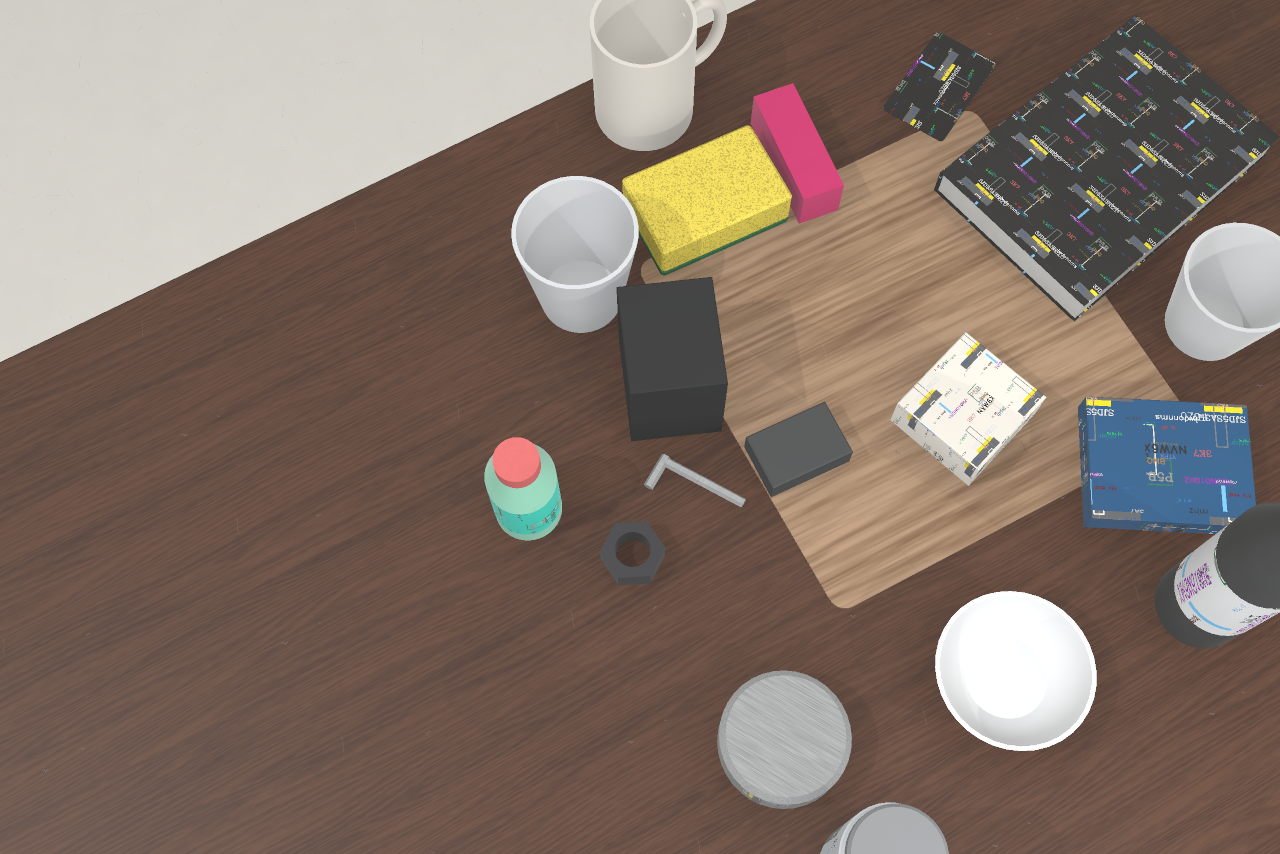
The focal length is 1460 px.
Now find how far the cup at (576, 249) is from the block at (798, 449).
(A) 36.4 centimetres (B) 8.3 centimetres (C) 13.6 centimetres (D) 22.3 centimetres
(D) 22.3 centimetres
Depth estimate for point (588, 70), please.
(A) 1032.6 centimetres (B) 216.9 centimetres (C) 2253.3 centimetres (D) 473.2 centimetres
(B) 216.9 centimetres
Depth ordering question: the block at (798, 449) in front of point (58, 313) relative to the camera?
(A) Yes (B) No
(A) Yes
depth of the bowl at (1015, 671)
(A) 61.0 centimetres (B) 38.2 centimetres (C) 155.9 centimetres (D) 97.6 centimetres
(D) 97.6 centimetres
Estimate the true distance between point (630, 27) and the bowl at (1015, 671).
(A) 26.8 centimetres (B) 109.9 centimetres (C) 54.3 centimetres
(C) 54.3 centimetres
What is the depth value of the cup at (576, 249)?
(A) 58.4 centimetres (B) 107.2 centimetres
(B) 107.2 centimetres
